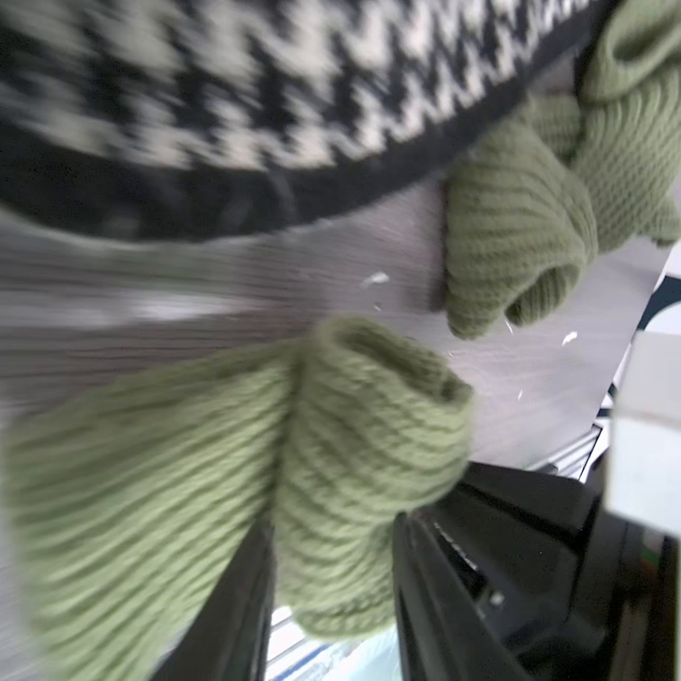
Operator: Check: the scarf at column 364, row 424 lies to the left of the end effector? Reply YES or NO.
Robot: NO
